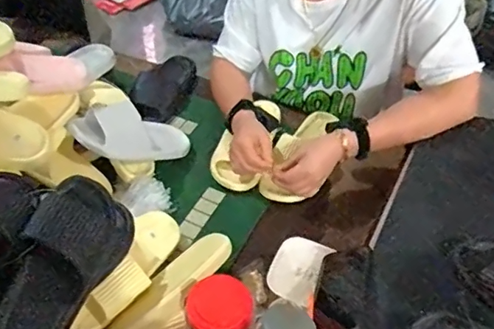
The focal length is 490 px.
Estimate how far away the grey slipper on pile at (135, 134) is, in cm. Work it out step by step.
Opposite edges: (67, 127), (190, 148)
Actual span ~ 24.2 cm
Apparent span = sqrt((190 - 67)**2 + (148 - 127)**2) = 125 px
Distance = focal length * actual span / apparent span = 490 * 24.2 / 125 = 94.9 cm
